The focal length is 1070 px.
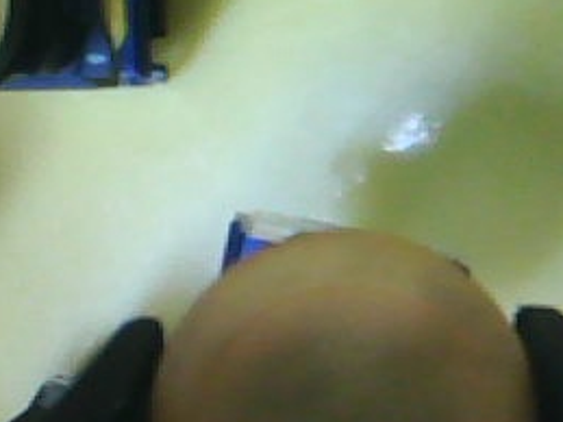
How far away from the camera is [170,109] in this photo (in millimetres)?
217

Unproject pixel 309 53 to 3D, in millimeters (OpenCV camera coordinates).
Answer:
(6, -31, 209)

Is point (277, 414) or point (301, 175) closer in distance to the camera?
point (277, 414)

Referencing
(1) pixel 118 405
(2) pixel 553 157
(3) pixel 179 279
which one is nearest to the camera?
(1) pixel 118 405

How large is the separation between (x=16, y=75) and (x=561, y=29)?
0.099 meters

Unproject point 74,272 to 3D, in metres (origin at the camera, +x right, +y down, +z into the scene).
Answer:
(-0.043, 0.013, 0.227)

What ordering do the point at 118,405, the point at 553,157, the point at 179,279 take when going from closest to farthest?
the point at 118,405 < the point at 553,157 < the point at 179,279

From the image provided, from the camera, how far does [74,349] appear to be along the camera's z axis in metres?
0.229

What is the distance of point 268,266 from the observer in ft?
0.344

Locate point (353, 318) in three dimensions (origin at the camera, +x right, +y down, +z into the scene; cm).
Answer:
(0.7, 1.0, 10.0)

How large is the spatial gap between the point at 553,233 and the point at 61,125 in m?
0.102

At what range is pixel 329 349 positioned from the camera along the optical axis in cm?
10.0

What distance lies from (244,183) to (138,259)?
28mm

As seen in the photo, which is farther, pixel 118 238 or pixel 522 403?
pixel 118 238

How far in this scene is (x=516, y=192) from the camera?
7.98 inches

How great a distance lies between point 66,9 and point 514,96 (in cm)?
8.4

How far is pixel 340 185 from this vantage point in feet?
0.692

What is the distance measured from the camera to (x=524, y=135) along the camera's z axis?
20.1 cm

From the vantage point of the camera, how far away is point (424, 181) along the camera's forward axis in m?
0.207

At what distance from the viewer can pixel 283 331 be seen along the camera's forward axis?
3.95 inches

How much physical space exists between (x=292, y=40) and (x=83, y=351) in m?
0.078

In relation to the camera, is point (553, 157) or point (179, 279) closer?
point (553, 157)
